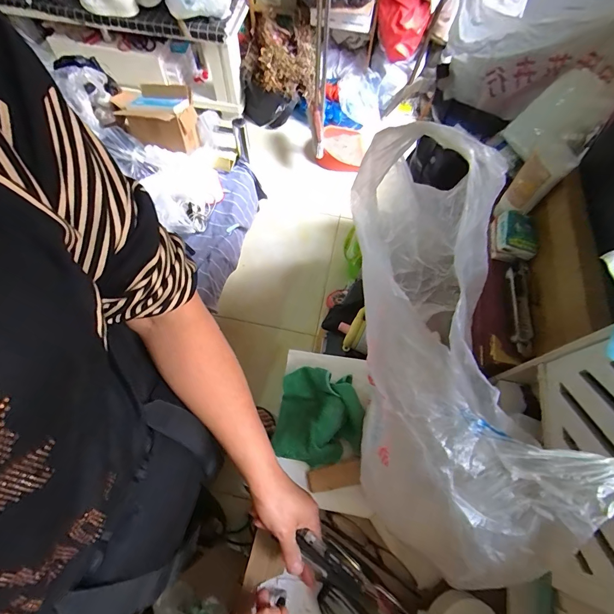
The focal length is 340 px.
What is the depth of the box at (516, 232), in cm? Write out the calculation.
Edge pixels: (516, 211), (516, 258)
Real size: about 7.4 cm
Size in the image = 258 - 211 = 47 px
Depth = focal length * real size / size in the image = 340 * 7.4 / 47 = 53.5 cm
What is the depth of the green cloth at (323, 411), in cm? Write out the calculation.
Edge pixels: (318, 367), (318, 467)
Real size: about 13.7 cm
Size in the image = 467 - 367 = 100 px
Depth = focal length * real size / size in the image = 340 * 13.7 / 100 = 46.6 cm
